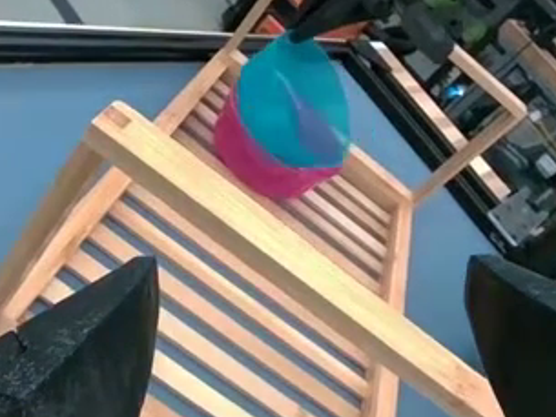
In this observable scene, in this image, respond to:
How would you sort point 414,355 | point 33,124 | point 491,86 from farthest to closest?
point 491,86 > point 33,124 > point 414,355

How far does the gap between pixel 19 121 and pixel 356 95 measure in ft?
1.56

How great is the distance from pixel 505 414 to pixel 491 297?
0.060ft

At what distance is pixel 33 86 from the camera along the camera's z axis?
411mm

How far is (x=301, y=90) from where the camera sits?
0.47 m

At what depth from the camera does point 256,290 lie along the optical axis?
42.7cm

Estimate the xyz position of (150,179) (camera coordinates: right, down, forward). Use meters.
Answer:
(-0.041, -0.009, 0.187)

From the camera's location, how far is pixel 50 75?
0.43m

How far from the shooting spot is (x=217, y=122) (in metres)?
0.49

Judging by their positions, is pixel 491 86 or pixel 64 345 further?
pixel 491 86

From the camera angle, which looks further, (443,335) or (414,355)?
(443,335)

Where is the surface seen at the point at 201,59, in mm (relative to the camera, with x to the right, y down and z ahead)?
(-76, -147, 572)

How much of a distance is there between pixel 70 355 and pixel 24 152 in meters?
0.34

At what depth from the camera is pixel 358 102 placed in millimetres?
750

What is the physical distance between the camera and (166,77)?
0.52m

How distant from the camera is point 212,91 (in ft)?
1.75

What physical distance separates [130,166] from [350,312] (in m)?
0.09

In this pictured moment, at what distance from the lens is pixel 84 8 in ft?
6.41

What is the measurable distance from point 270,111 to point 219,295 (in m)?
0.15

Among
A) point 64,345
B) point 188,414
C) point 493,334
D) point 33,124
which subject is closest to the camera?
point 64,345

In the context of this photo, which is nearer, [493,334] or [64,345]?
[64,345]

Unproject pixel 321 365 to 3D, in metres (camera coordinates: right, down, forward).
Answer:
(0.030, 0.109, 0.418)

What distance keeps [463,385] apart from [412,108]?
0.65 m
